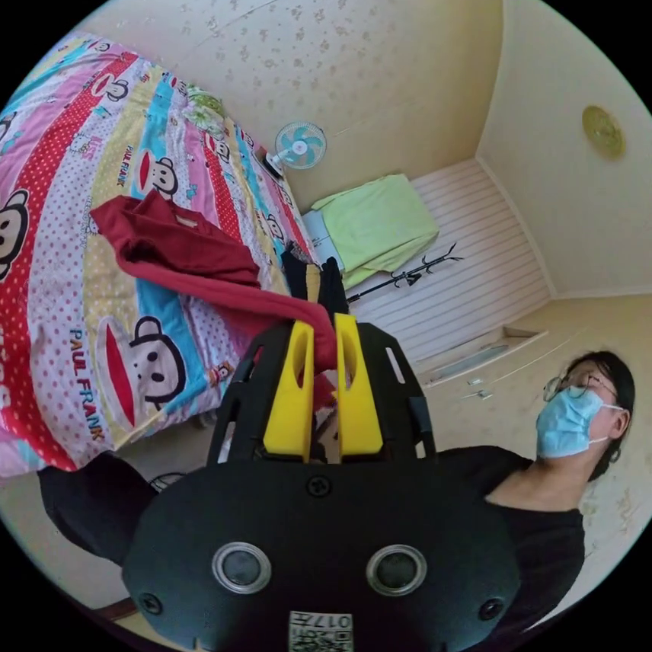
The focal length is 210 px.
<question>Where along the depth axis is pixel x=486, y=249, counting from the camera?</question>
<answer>2.17 m, roughly.</answer>
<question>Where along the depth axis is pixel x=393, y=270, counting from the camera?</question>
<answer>2.39 m, roughly.</answer>
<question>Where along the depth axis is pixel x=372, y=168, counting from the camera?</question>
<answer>2.02 m, roughly.</answer>
